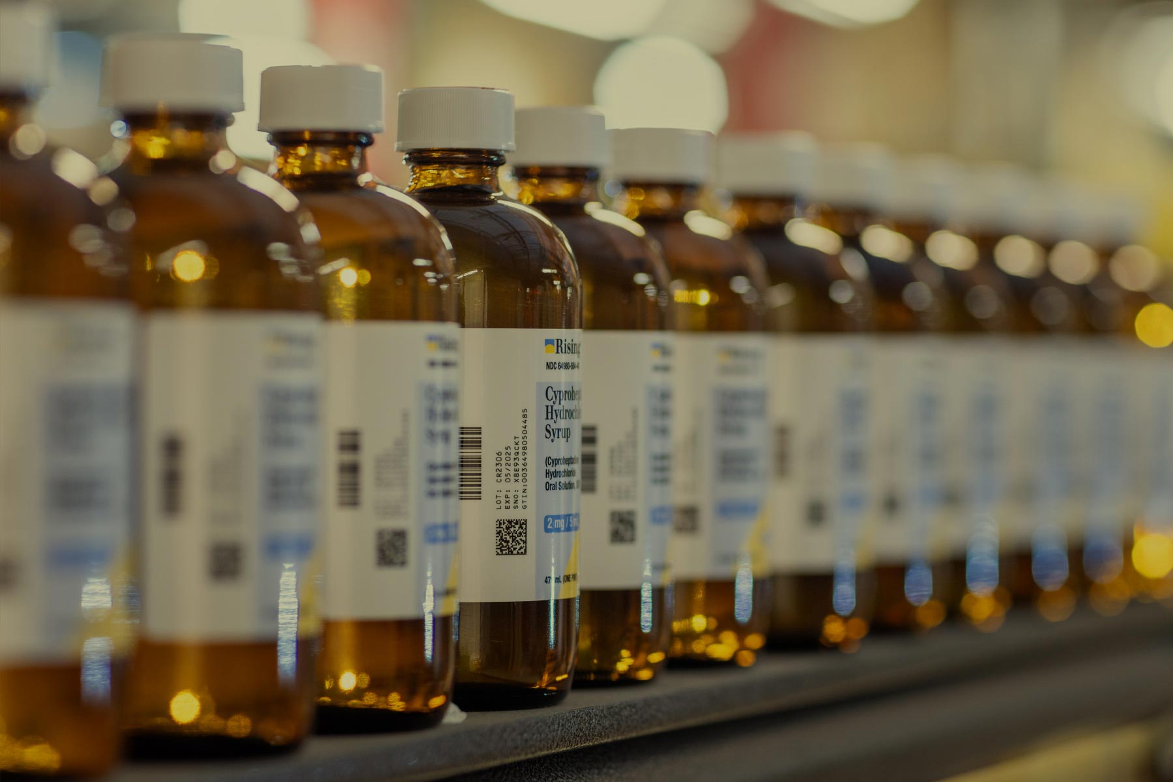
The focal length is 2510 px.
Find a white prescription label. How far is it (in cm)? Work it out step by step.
Location: (228, 472)
Edges: (221, 639), (234, 313)
Apparent size = sqrt((234 - 221)^2 + (639 - 313)^2) = 326 px
Actual size ≈ 7.5 cm
Depth = focal length * actual size / apparent size = 2510 * 7.5 / 326 = 57.7 cm
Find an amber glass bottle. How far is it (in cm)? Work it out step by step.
Location: (216, 412)
Edges: (199, 36), (240, 752)
Apparent size = sqrt((240 - 199)^2 + (752 - 36)^2) = 717 px
Actual size ≈ 16.5 cm
Depth = focal length * actual size / apparent size = 2510 * 16.5 / 717 = 57.8 cm
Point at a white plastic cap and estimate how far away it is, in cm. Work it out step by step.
Location: (171, 74)
Edges: (105, 68), (243, 81)
Apparent size = sqrt((243 - 105)^2 + (81 - 68)^2) = 139 px
Actual size ≈ 3.3 cm
Depth = focal length * actual size / apparent size = 2510 * 3.3 / 139 = 59.6 cm
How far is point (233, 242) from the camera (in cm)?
57.9
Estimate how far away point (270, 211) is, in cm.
59.1
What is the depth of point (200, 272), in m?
0.575
